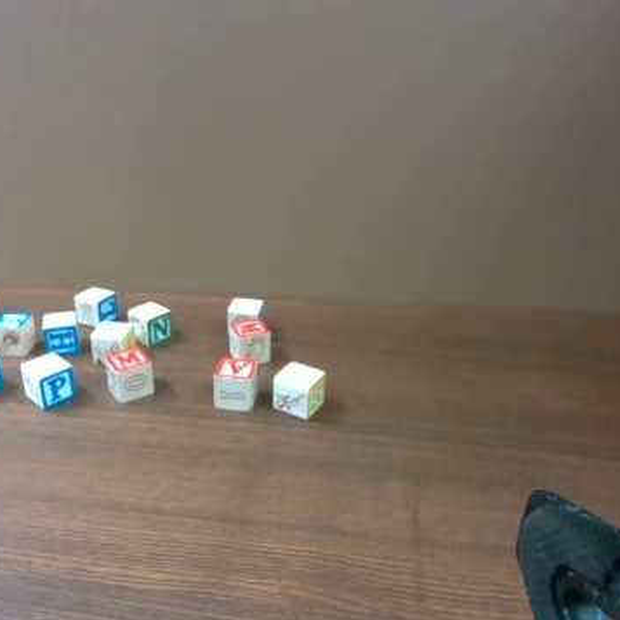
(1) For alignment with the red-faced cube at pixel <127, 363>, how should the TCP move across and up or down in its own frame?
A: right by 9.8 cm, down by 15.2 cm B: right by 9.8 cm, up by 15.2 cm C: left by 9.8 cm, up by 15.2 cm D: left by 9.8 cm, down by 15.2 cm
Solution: D: left by 9.8 cm, down by 15.2 cm
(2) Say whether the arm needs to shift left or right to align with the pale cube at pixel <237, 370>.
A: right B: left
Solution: B: left
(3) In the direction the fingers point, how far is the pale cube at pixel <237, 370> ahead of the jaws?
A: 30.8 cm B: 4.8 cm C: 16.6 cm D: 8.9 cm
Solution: A: 30.8 cm
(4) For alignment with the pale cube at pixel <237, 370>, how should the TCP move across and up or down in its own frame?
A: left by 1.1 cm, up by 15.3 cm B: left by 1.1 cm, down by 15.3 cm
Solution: B: left by 1.1 cm, down by 15.3 cm
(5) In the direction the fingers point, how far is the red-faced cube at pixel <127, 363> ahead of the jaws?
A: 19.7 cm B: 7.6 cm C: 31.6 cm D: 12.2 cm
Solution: C: 31.6 cm
